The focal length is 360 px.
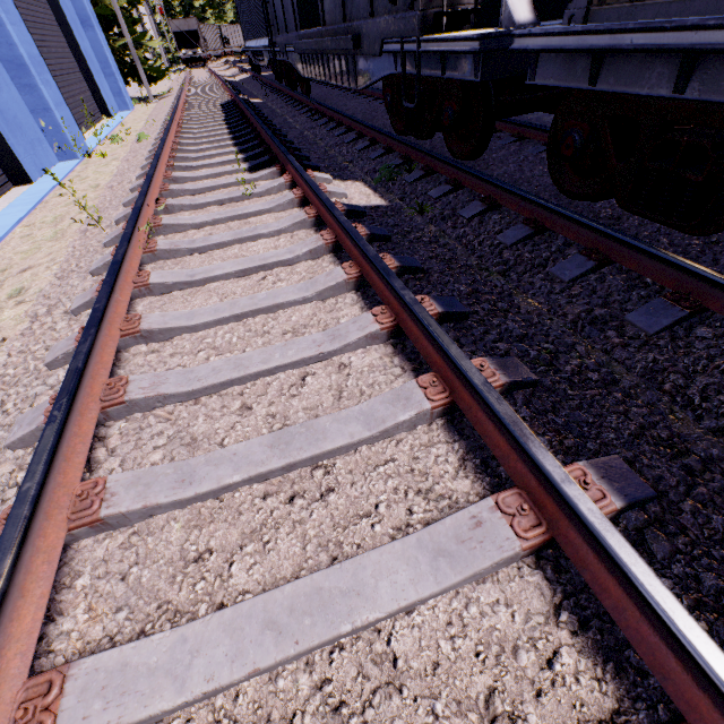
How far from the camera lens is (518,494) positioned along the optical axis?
1.51 metres

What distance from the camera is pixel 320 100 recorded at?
12.2 m

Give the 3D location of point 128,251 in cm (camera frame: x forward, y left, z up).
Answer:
(356, 230, 109)

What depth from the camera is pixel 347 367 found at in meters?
2.43

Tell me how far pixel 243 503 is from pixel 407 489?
31.5 inches

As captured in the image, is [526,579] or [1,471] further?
[1,471]

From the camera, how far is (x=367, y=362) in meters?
2.42

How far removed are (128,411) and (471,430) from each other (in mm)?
2047

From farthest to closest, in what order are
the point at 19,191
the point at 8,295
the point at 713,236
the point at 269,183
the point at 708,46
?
1. the point at 19,191
2. the point at 269,183
3. the point at 8,295
4. the point at 713,236
5. the point at 708,46

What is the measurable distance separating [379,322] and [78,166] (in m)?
9.86

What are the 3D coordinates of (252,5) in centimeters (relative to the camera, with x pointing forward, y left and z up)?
(1586, 478, 1564)

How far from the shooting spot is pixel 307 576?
4.72 feet

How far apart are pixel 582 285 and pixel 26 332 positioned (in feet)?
15.8

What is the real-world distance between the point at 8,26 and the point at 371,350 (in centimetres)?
1082

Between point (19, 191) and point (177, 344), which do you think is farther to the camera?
point (19, 191)

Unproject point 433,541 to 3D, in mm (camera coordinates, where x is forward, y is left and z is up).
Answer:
(1479, -294, -733)

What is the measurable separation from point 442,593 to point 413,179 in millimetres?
5175

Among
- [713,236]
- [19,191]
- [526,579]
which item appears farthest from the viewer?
[19,191]

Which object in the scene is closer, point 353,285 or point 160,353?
point 160,353

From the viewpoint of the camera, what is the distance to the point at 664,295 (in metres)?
2.54

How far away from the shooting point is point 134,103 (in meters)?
17.4

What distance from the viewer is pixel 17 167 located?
705 cm

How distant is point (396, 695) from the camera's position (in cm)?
121
